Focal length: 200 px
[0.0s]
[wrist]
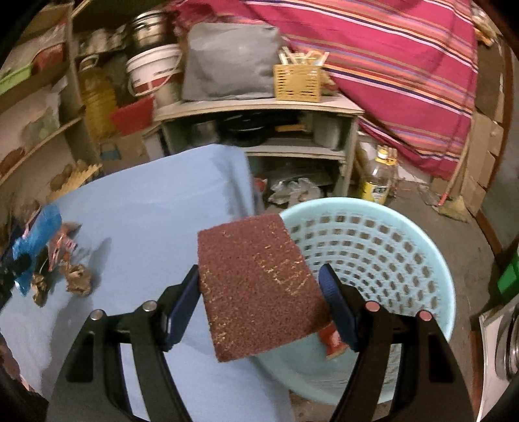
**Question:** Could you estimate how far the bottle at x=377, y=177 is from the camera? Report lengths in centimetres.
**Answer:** 83.3 cm.

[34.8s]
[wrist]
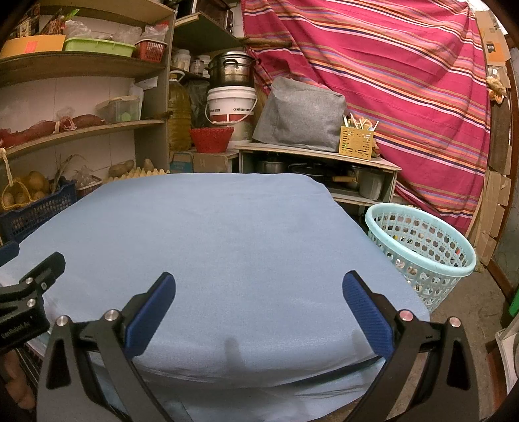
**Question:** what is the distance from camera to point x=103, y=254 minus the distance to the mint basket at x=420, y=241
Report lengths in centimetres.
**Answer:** Around -14.0 cm, I think.

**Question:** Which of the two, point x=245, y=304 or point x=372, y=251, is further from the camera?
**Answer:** Point x=372, y=251 is further away.

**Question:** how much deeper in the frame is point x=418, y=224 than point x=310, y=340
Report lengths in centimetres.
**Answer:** 22.7 cm farther.

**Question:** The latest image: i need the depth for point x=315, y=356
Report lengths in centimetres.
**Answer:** The camera is 13.7 cm from point x=315, y=356.

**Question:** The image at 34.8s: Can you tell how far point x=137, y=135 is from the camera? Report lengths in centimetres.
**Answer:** The camera is 93.0 cm from point x=137, y=135.

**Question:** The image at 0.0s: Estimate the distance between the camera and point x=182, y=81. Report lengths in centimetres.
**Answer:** That's 79.4 cm.

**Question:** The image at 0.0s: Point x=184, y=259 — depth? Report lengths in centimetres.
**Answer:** 22.4 cm, roughly.

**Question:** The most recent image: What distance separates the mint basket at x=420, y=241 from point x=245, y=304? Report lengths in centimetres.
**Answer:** Best guess: 43.9 cm.

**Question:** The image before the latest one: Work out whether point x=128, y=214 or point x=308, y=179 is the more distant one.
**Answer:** That's point x=308, y=179.

